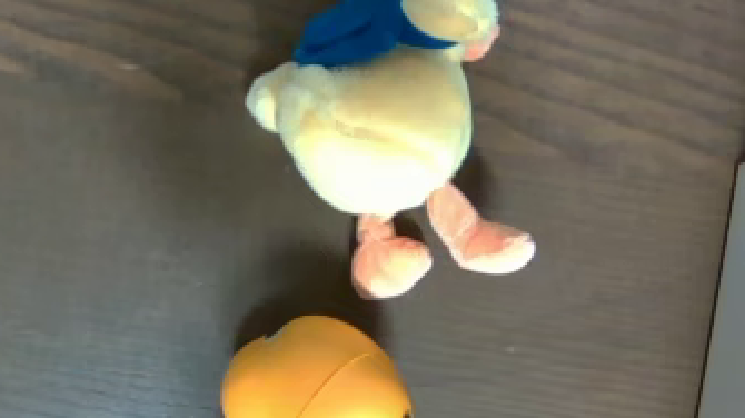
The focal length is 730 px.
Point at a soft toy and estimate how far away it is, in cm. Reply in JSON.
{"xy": [368, 107], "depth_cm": 23.5}
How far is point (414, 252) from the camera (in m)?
0.279
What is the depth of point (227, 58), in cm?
29.2
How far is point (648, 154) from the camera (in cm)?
31.3
